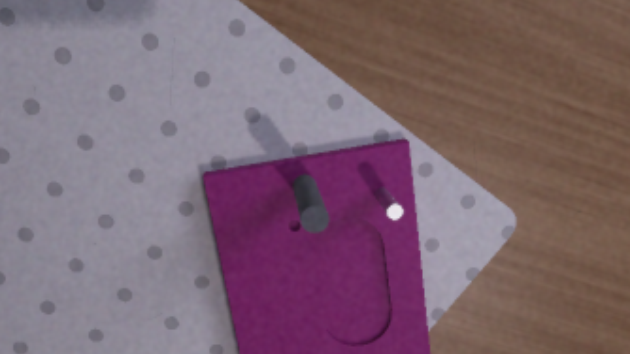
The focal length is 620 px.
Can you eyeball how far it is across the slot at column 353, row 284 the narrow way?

3.7 cm

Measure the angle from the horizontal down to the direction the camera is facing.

76°

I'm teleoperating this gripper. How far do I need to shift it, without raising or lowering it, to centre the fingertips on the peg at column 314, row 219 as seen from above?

0.8 cm

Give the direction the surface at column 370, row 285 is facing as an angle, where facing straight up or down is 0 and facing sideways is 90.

0°

